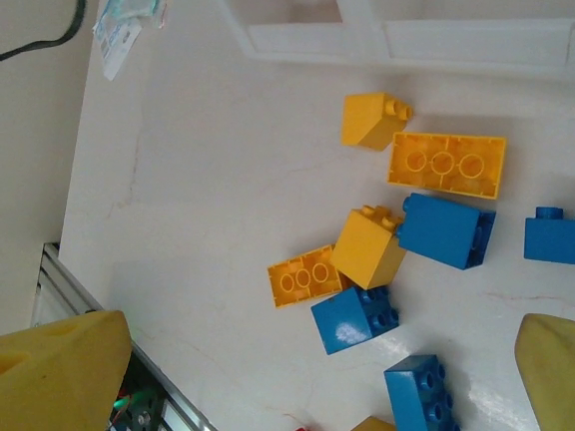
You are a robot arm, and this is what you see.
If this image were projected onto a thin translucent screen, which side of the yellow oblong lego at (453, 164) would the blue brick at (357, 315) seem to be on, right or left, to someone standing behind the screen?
right

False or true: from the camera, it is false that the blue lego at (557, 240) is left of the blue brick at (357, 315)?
true

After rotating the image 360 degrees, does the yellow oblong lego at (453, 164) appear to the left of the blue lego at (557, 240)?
yes

